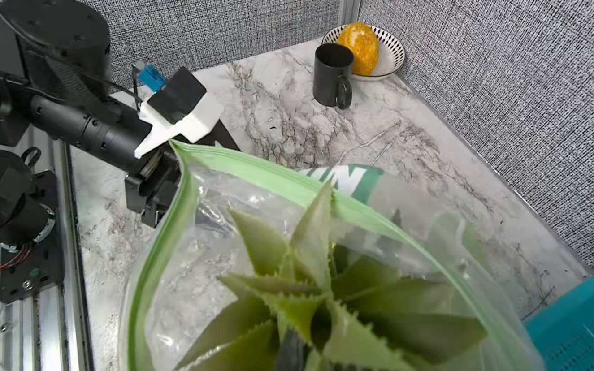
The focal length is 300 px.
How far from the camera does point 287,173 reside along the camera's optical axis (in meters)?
0.152

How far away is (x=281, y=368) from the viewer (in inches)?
2.73

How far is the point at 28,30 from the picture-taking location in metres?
0.232

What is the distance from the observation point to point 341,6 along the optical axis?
846 millimetres

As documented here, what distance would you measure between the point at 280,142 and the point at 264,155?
0.043 metres

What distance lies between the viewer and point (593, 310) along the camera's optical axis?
1.335 feet

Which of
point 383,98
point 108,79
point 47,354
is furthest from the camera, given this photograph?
point 383,98

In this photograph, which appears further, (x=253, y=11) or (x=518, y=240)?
(x=253, y=11)

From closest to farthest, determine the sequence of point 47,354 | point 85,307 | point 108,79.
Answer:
1. point 108,79
2. point 47,354
3. point 85,307

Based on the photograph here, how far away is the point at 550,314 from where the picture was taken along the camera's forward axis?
0.339 m

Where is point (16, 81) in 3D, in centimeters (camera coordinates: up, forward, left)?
(8.2, 26.8, 23.4)

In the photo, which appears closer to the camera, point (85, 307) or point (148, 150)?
point (148, 150)

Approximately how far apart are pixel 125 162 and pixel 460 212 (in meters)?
0.522

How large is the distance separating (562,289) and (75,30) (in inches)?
27.40

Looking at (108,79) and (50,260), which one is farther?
(50,260)

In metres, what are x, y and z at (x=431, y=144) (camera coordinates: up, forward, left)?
(0.084, 0.620, -0.290)

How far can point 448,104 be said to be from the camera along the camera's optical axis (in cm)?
66.5

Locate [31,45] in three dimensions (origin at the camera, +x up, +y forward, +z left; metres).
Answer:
(0.098, 0.234, 0.196)

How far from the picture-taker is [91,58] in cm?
25.0

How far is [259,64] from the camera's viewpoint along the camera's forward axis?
0.743 meters

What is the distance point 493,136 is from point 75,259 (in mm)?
771

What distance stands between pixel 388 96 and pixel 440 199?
10.72 inches

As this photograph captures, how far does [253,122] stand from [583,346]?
25.68 inches
